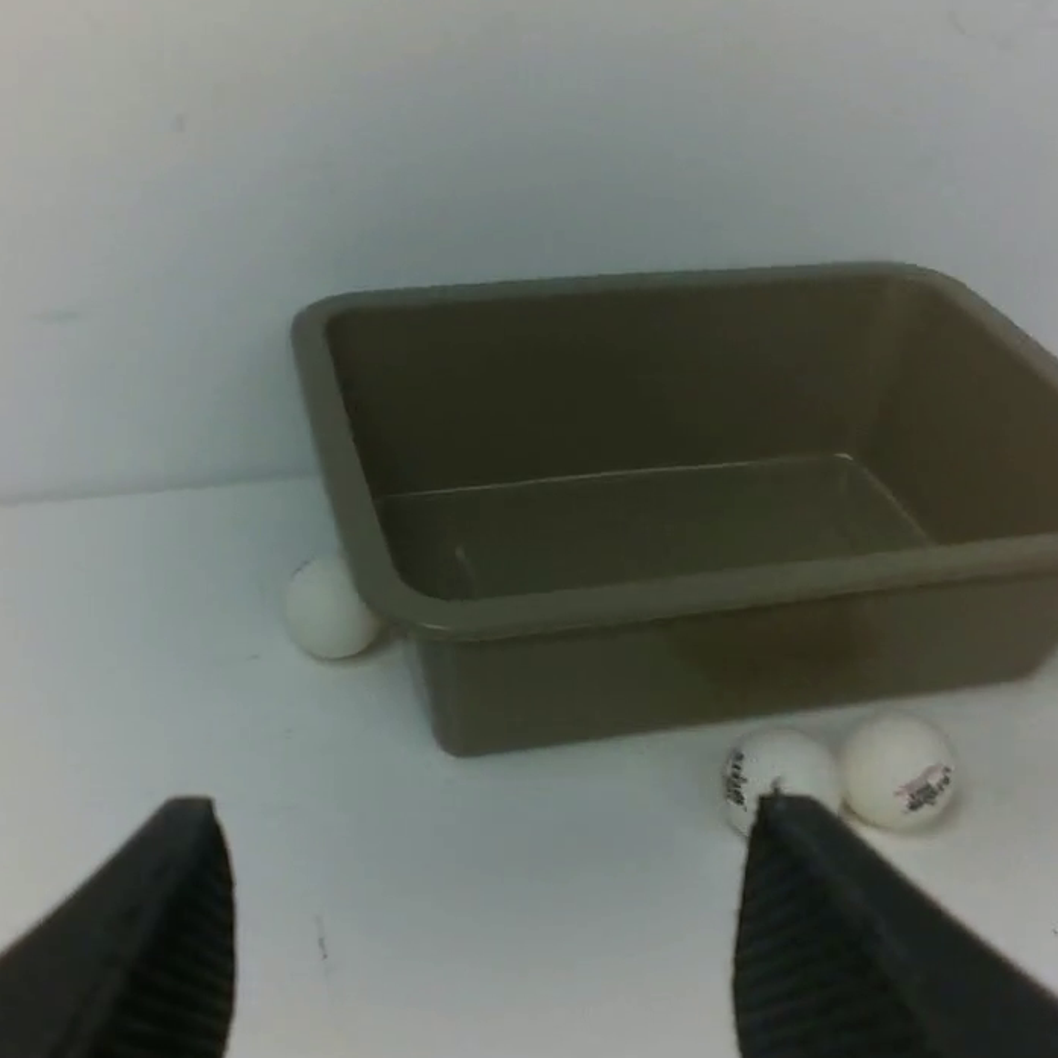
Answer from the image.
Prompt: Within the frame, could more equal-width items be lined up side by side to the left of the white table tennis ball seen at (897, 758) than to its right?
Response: Yes.

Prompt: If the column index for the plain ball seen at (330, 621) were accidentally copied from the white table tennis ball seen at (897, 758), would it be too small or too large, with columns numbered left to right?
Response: Too large.

